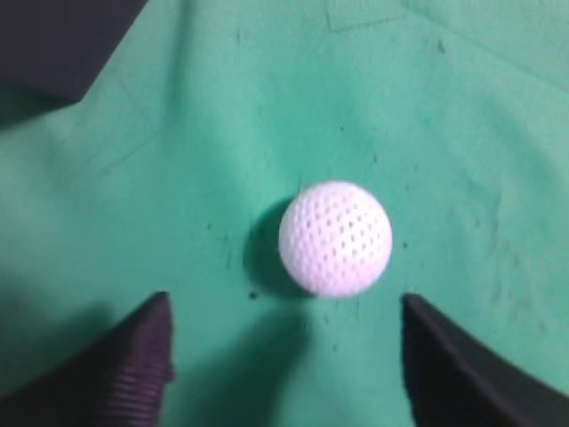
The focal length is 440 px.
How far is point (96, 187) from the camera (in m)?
0.187
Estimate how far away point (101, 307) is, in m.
0.190
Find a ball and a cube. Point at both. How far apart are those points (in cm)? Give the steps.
Ball: pixel (335, 237), depth ≈ 14.3 cm
Cube: pixel (62, 40), depth ≈ 14.3 cm
Offset across the image ≈ 11.0 cm
Depth offset = 14.3 - 14.3 = 0.0 cm
Total distance = √(offset across the image² + depth offset²) = √(11.0² + 0.0²) = 11.0 cm
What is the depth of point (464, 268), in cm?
17.7
